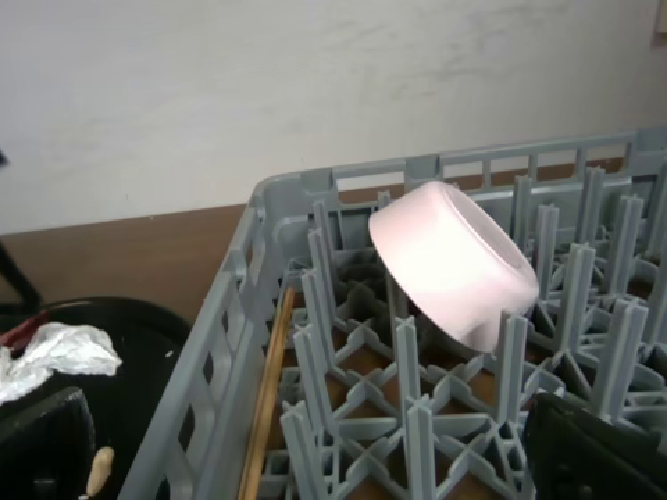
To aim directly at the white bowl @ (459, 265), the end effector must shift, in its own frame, down.
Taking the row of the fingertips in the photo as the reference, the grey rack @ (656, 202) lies above it.
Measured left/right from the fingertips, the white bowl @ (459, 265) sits 9cm right.
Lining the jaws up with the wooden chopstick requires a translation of 3cm left and 14cm down.
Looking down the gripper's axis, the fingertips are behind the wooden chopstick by 13cm.
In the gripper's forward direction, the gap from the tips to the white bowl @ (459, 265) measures 16cm.
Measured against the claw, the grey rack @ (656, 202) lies right.
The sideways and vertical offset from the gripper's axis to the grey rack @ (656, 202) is 30cm right and 5cm down.
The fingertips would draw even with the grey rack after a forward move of 29cm.
